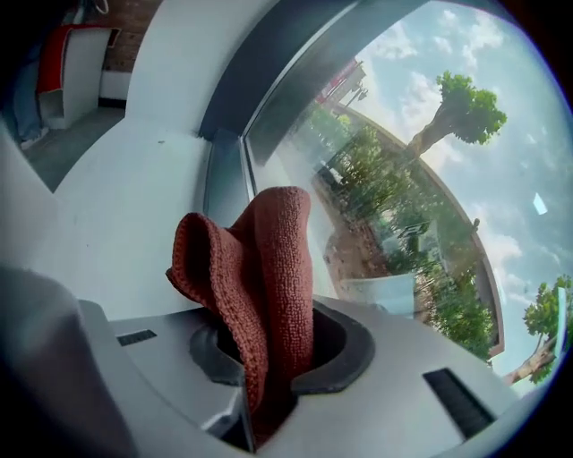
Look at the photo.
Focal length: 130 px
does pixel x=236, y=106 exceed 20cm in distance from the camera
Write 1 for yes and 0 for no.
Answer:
1
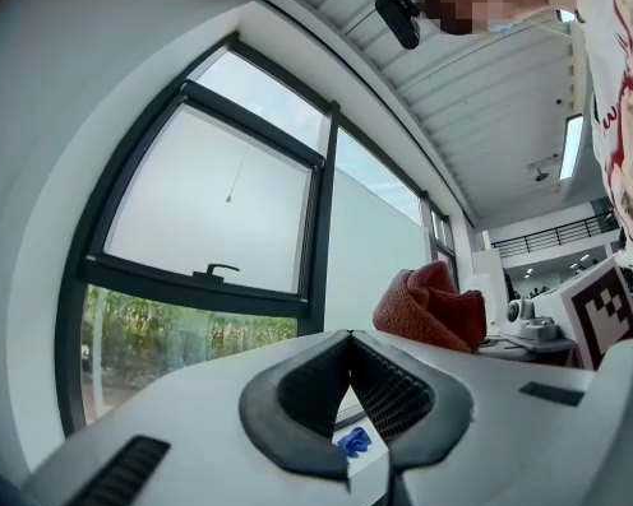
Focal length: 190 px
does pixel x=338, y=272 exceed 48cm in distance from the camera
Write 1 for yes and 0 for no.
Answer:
1
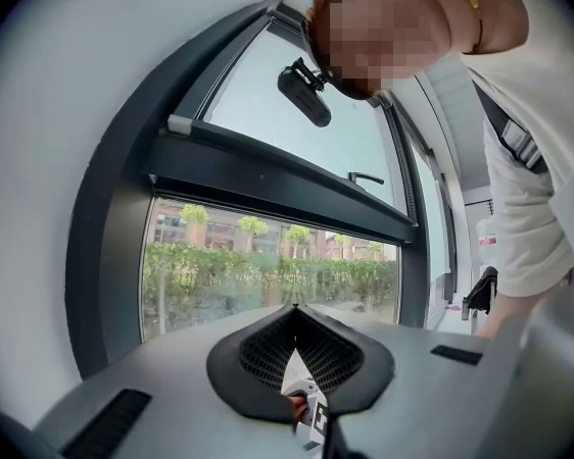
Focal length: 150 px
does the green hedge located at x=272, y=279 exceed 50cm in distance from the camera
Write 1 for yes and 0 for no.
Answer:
0
